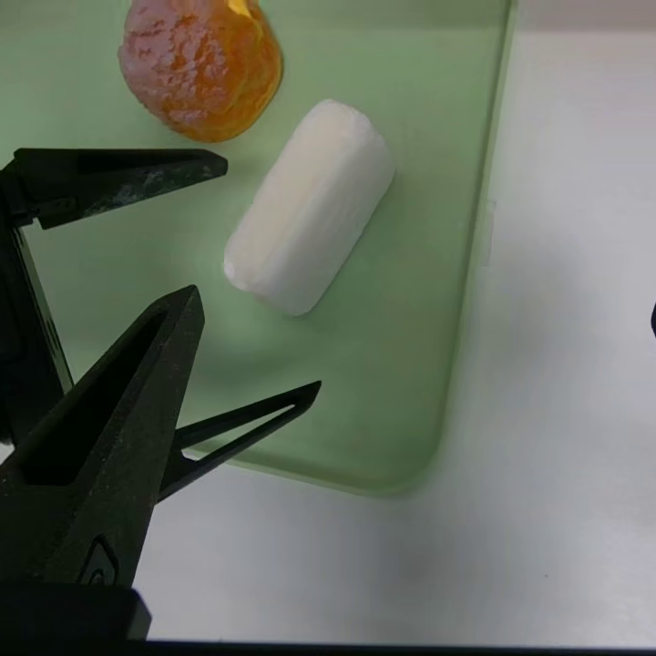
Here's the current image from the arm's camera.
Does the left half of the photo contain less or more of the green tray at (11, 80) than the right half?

more

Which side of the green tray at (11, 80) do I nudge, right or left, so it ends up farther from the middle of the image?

right

